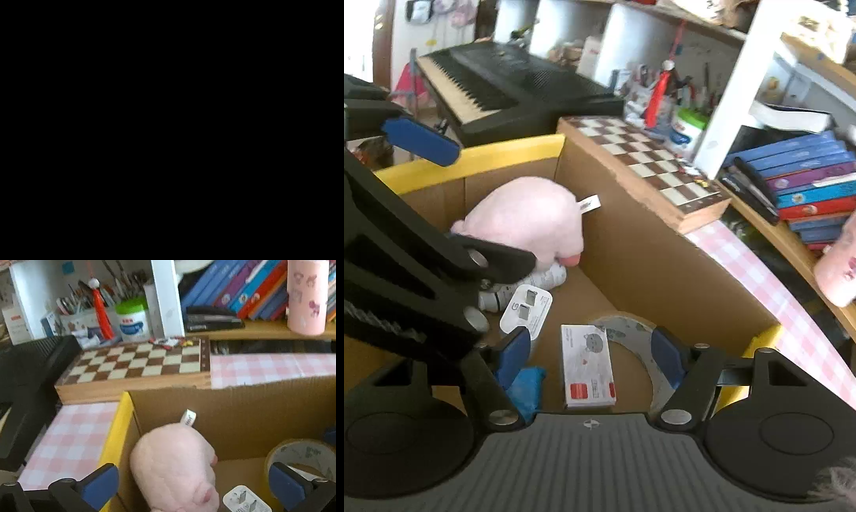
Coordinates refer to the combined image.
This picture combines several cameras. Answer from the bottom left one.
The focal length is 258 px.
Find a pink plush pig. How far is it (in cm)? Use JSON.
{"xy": [174, 473], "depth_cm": 19.2}
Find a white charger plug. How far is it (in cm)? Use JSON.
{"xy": [247, 507], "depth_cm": 20.3}
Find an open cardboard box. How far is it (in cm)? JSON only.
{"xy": [238, 414], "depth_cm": 26.0}
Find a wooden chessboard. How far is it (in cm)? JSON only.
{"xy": [138, 366], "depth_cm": 42.8}
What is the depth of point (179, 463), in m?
0.20
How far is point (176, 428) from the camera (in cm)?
22.7
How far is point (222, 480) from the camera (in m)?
0.28
